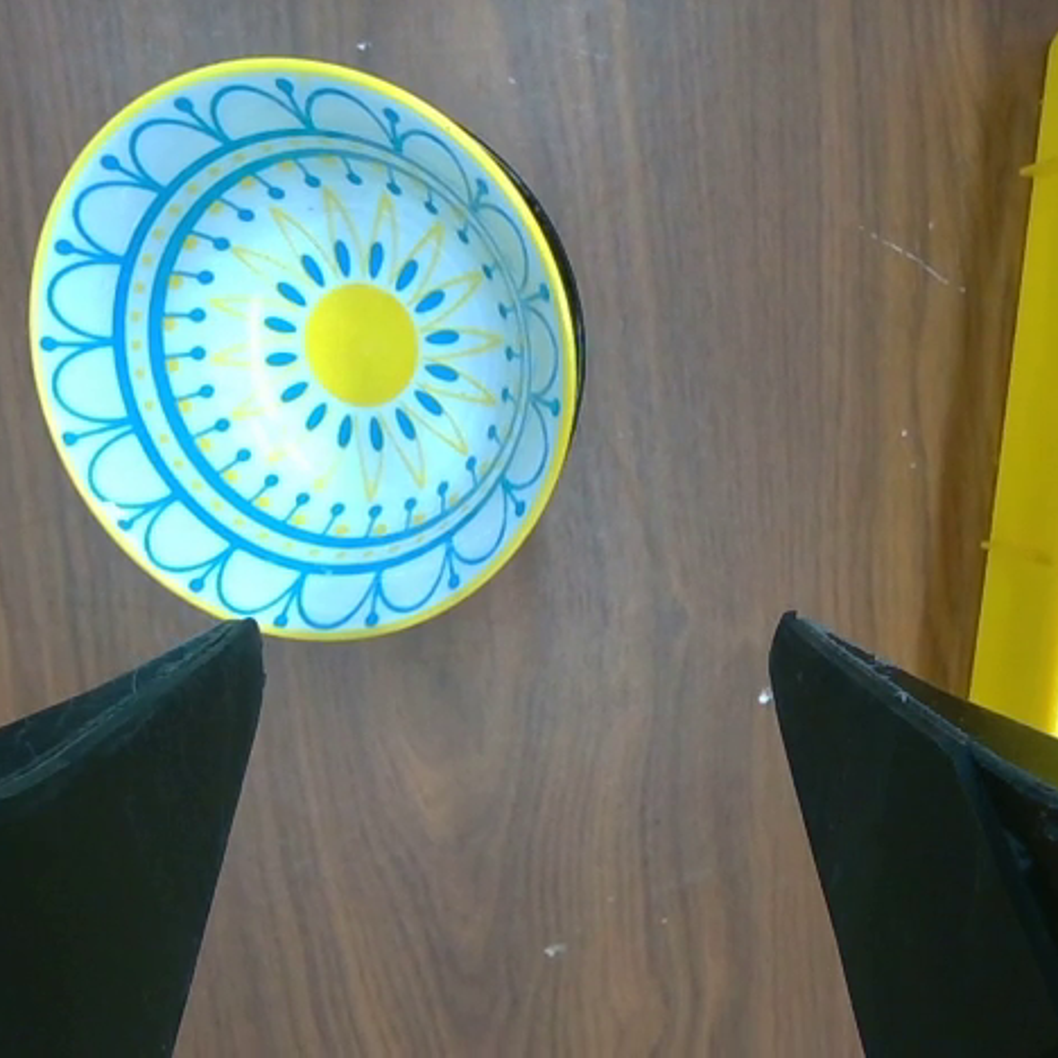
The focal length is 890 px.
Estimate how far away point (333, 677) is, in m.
0.301
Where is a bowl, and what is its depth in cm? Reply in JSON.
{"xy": [310, 335], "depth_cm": 22.9}
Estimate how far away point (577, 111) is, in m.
0.281
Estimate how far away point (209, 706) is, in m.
0.123
